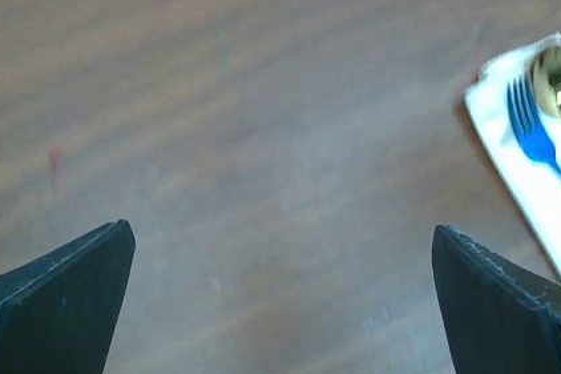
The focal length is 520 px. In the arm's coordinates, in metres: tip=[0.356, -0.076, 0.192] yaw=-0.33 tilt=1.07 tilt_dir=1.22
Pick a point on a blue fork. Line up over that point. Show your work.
Blue fork: pixel (523, 112)
Spot straight below the gripper: (280, 256)
Offset right in the image ≈ 0.154 m
Offset up in the image ≈ 0.090 m
Image right, in the arm's axes = (cos(yaw), sin(yaw)) = (cos(-0.33), sin(-0.33)) = (0.946, -0.324)
Image up, in the arm's axes = (-sin(yaw), cos(yaw)) = (0.324, 0.946)
Move = offset right × image right + offset up × image up = 0.154 × (0.946, -0.324) + 0.090 × (0.324, 0.946) = (0.175, 0.035) m
New position = tip + move = (0.356, -0.076) + (0.175, 0.035) = (0.531, -0.041) m
Length of the move = √(0.175² + 0.035²) = 0.178 m
Lined up before moving (within 0.02 m)? 0.178 ≥ 0.02, so no
